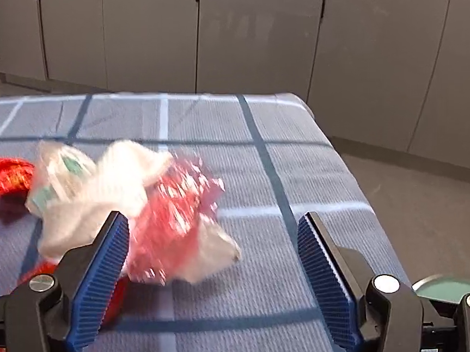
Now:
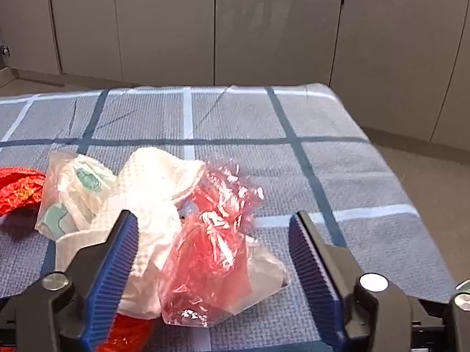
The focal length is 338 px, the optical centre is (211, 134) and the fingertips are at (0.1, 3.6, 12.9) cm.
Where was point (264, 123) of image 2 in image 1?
[234, 127]
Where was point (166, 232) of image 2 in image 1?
[134, 205]
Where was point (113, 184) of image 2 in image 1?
[93, 171]
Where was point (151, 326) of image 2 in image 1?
[121, 293]
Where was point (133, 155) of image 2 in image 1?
[111, 145]
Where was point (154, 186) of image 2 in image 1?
[127, 170]
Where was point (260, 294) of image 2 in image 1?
[214, 267]
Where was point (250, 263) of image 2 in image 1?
[205, 237]
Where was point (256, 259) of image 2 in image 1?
[210, 235]
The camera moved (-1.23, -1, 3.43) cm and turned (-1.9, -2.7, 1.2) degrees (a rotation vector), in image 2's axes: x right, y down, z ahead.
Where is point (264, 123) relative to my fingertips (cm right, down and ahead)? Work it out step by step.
In image 1: (234, 127)
Lens distortion: too large to triangulate
Depth by eye ≈ 36.1 cm
Right of the camera = (x - centre x) * depth / focal length = (264 - 211) * 36.1 / 338 = 5.7 cm
Down from the camera = (y - centre y) * depth / focal length = (123 - 134) * 36.1 / 338 = -1.2 cm
Offset = (right, down, depth) - fingertips = (5.7, -1.2, 36.1) - (0.1, 3.6, 12.9) = (5.6, -4.8, 23.2) cm
Between the fingers? no
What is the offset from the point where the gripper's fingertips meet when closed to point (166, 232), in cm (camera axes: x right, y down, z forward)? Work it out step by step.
In image 1: (134, 205)
Lens distortion: small
Without the rotation = (134, 205) rotated by (1.9, 2.7, -1.2) degrees = (152, 194)
Shift in y = 194 - 232 = -38 px
Pixels from centre = 194 - 134 = 60 px
Depth = (focal length * move down - pixels from centre * move ahead) / shift = (338 * (-1) - 60 * 3.43) / (-38) = (-338 - 205.8) / (-38) = -543.8 / (-38) = 14.3 cm
Right of the camera ≈ -2.0 cm
Down from the camera ≈ 4.3 cm
Offset = (right, down, depth) - fingertips = (-2.0, 4.3, 14.3) - (0.1, 3.6, 12.9) = (-2.1, 0.7, 1.4) cm
Between the fingers? maybe
